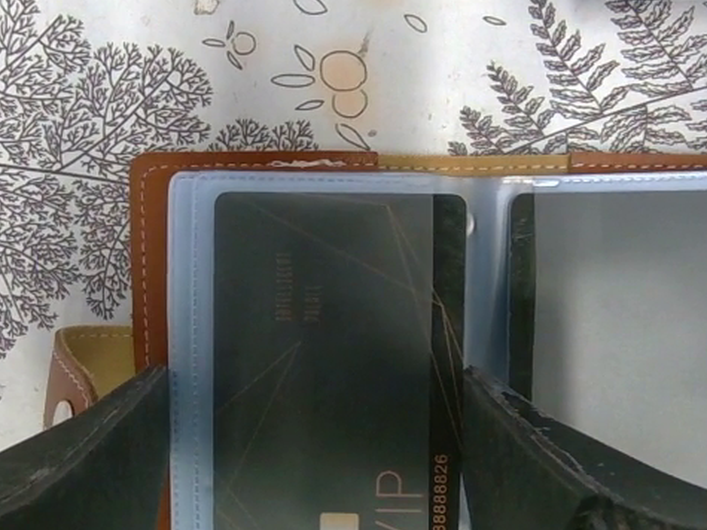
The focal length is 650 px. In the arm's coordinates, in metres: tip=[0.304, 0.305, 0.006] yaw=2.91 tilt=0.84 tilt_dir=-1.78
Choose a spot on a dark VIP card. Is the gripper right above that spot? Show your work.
Dark VIP card: pixel (341, 264)
Where the gripper would land: (315, 384)
Gap right in the picture ≈ 0.006 m
Gap up in the picture ≈ 0.027 m
Picture right, in the arm's axes = (cos(yaw), sin(yaw)) = (cos(2.91), sin(2.91)) = (-0.973, 0.230)
Picture up, in the arm's axes = (-sin(yaw), cos(yaw)) = (-0.230, -0.973)
Move = gap right · picture right + gap up · picture up = 0.006 · (-0.973, 0.230) + 0.027 · (-0.230, -0.973) = (-0.012, -0.025) m
Goal = tip + move = (0.304, 0.305) + (-0.012, -0.025) = (0.292, 0.280) m
Distance to move = √((-0.012)² + (-0.025)²) = 0.028 m
Lined up (within 0.02 m)? 0.028 ≥ 0.02, so no
